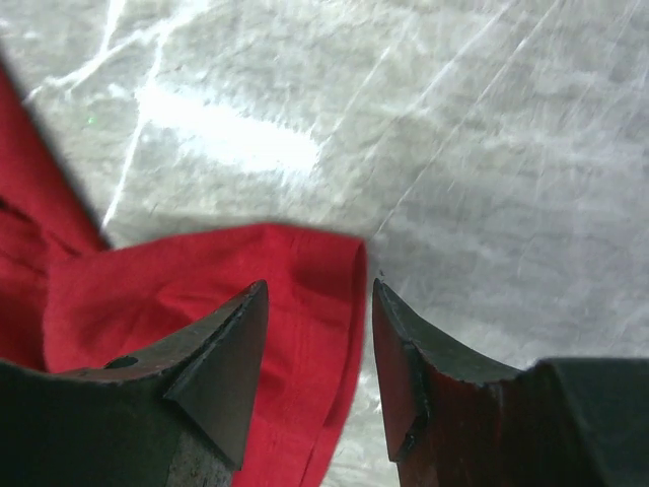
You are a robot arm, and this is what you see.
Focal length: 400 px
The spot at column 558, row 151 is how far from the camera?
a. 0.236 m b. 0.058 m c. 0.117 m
c. 0.117 m

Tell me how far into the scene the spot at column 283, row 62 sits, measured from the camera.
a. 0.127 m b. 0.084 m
a. 0.127 m

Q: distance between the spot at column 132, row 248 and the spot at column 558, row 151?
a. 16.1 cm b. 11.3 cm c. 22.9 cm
a. 16.1 cm

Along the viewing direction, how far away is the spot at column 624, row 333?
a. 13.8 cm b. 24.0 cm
a. 13.8 cm

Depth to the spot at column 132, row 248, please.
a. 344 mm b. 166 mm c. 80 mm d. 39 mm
b. 166 mm

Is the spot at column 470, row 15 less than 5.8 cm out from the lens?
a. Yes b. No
b. No

